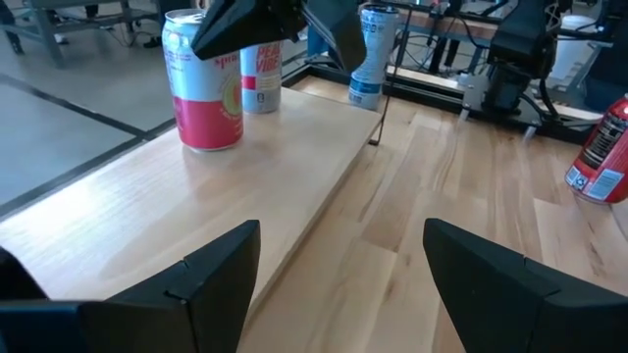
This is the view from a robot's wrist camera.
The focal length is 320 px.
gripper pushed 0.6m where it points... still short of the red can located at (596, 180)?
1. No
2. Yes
1
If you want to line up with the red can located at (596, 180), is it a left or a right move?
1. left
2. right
2
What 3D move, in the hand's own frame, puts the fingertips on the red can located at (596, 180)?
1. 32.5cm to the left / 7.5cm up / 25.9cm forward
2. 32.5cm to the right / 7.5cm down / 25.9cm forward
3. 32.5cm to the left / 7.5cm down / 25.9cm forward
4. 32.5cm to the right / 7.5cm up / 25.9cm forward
2
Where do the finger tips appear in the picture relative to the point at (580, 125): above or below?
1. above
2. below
2
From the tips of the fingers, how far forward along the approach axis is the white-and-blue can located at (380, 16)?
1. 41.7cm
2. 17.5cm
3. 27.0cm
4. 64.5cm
1
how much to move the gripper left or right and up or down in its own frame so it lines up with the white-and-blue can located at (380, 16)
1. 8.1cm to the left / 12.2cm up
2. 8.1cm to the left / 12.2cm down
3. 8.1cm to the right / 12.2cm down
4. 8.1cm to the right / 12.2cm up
4
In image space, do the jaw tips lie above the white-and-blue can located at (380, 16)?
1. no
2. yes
1
